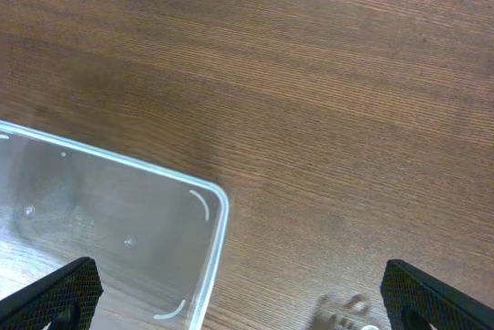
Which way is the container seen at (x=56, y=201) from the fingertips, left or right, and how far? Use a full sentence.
Lining my fingers up with the container seen at (x=56, y=201) takes a sideways move of 22.1 centimeters to the left.
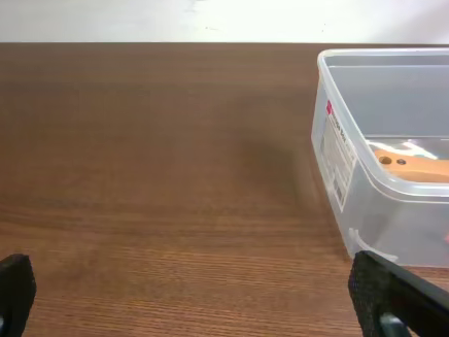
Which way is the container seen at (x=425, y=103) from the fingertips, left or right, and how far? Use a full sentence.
Lining my fingers up with the container seen at (x=425, y=103) takes a sideways move of 23.7 centimeters to the right.
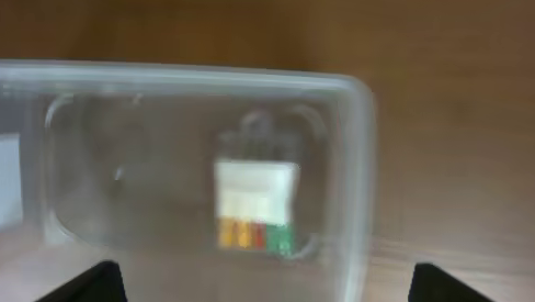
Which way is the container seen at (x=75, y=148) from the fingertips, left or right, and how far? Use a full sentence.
Lining my fingers up with the container seen at (x=75, y=148) takes a sideways move of 19.2 centimeters to the left.
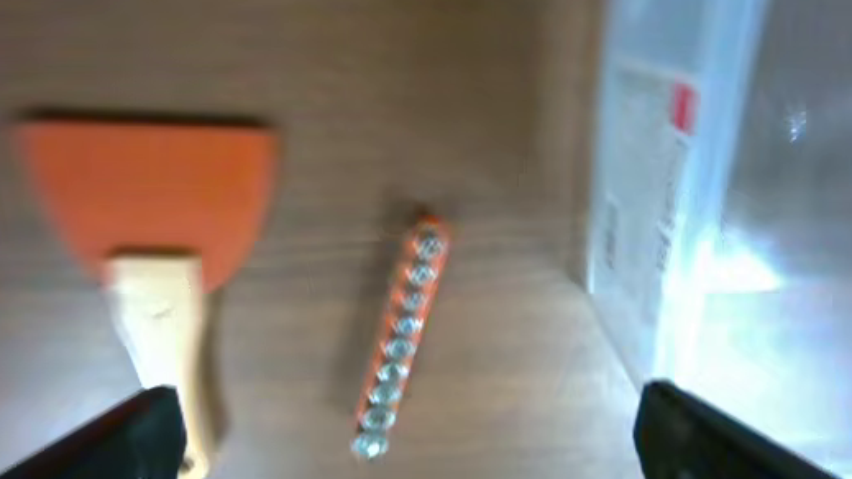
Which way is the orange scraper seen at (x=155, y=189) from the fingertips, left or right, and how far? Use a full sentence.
Lining my fingers up with the orange scraper seen at (x=155, y=189) takes a sideways move of 10.6 centimeters to the left.
